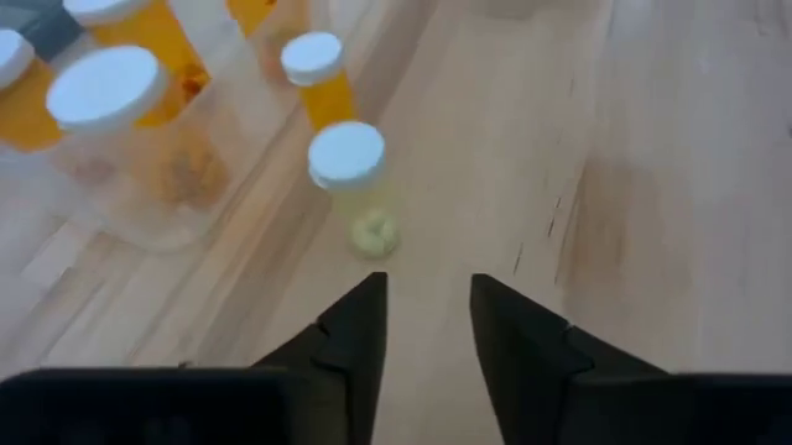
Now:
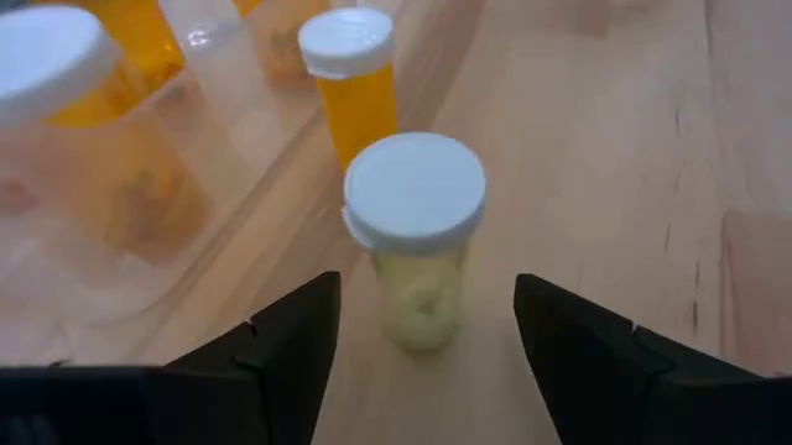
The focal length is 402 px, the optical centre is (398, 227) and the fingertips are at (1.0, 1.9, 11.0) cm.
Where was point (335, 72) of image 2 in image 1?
[306, 81]
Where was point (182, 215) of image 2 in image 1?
[213, 178]
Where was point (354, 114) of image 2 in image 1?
[321, 105]
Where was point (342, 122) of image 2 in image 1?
[313, 111]
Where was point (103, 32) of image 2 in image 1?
[159, 66]
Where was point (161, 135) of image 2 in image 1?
[197, 128]
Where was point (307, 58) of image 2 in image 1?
[287, 72]
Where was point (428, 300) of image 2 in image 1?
[376, 225]
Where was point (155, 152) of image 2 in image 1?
[193, 140]
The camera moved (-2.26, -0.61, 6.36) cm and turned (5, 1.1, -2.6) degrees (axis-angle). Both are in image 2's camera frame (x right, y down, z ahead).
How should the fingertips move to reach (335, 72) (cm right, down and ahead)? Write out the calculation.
In image 1: (306, 81)
Lens distortion: small
Corrected for the turn = (306, 81) rotated by (-5, -1.1, 2.6) degrees = (306, 115)
Disparity in y = 115 - 72 = 43 px
Pixels from centre = 115 - 227 = -112 px
Depth = (focal length * move down - pixels from centre * move ahead) / disparity = (402 * (-0.61) - (-112) * 6.36) / 43 = (-245.22 - (-712.32)) / 43 = 467.1 / 43 = 10.9 cm
Right of the camera = (x - centre x) * depth / focal length = (335 - 398) * 10.9 / 402 = -1.7 cm
Down from the camera = (y - centre y) * depth / focal length = (72 - 227) * 10.9 / 402 = -4.2 cm
Offset = (right, down, depth) - fingertips = (-1.7, -4.2, 10.9) - (1.0, 1.9, 11.0) = (-2.7, -6.1, -0.1) cm
Would the fingertips close on that exact spot? no
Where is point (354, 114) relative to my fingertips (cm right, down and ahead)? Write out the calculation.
In image 1: (321, 105)
Lens distortion: small
Corrected for the turn = (321, 105) rotated by (-5, -1.1, 2.6) degrees = (320, 139)
Disparity in x = 320 - 354 = -34 px
Pixels from centre = 320 - 398 = -78 px
Depth = (focal length * move right - pixels from centre * move ahead) / disparity = (402 * (-2.26) - (-78) * 6.36) / (-34) = (-908.52 - (-496.08)) / (-34) = -412.44 / (-34) = 12.1 cm
Right of the camera = (x - centre x) * depth / focal length = (354 - 398) * 12.1 / 402 = -1.3 cm
Down from the camera = (y - centre y) * depth / focal length = (114 - 227) * 12.1 / 402 = -3.4 cm
Offset = (right, down, depth) - fingertips = (-1.3, -3.4, 12.1) - (1.0, 1.9, 11.0) = (-2.3, -5.3, 1.1) cm
Would the fingertips close on that exact spot? no
